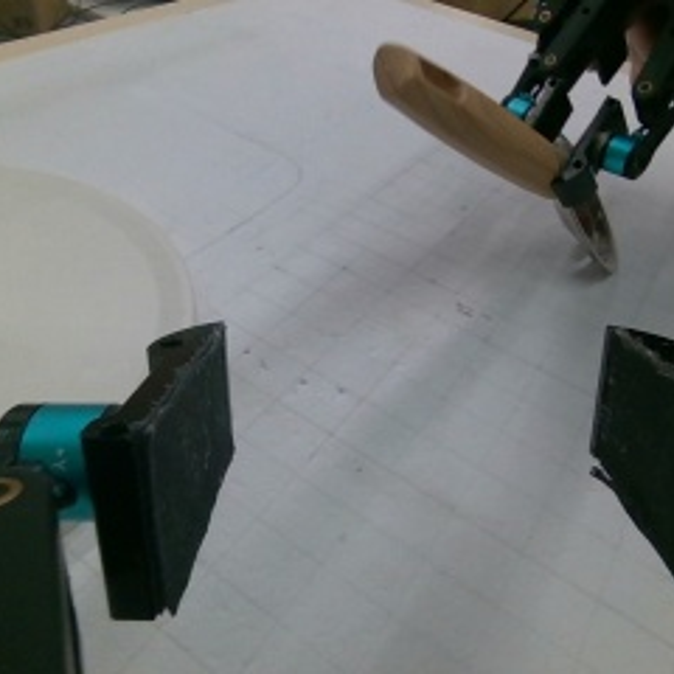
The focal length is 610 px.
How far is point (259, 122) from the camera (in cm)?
36.7
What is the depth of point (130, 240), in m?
0.251
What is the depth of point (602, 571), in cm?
18.1
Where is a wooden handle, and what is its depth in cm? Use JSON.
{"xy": [442, 105], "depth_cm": 18.9}
